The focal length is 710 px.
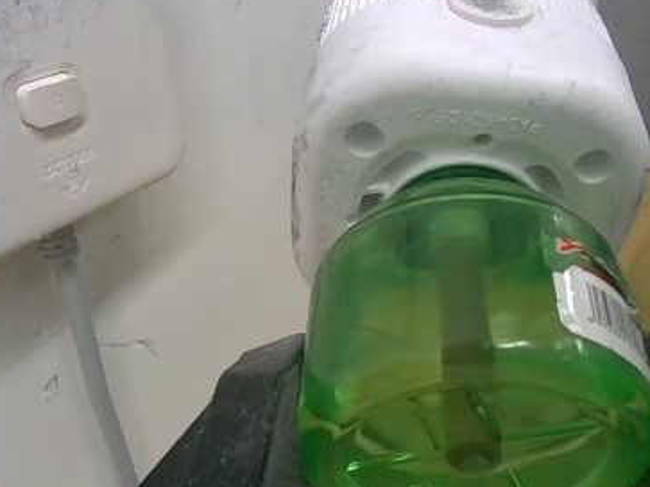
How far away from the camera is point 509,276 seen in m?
0.074

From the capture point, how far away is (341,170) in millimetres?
96

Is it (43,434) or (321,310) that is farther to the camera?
(43,434)

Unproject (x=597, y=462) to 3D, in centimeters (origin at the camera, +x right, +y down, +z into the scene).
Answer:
(3.0, 2.5, 7.5)

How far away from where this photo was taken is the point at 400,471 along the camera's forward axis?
7.9 centimetres

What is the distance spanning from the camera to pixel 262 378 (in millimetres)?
83

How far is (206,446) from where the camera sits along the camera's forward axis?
2.80 inches

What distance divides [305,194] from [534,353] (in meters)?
0.045

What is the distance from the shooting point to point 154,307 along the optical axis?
291 millimetres

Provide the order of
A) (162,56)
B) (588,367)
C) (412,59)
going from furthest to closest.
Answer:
(162,56) → (412,59) → (588,367)

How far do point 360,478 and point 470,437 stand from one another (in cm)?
1.4

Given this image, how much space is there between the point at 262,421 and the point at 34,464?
0.214 meters

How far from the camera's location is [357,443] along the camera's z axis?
2.97 inches

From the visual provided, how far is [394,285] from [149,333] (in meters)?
0.230

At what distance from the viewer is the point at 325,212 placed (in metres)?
0.101

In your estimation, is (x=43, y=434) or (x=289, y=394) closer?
(x=289, y=394)

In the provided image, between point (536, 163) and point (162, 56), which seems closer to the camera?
point (536, 163)

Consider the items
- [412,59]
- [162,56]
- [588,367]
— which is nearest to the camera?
[588,367]

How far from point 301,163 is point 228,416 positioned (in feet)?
0.125

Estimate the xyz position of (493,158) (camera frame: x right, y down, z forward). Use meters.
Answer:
(0.022, -0.011, 0.094)

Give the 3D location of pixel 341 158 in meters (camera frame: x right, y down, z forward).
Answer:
(0.002, -0.011, 0.095)

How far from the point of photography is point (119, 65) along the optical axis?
21.8 centimetres

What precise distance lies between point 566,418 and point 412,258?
0.94 inches
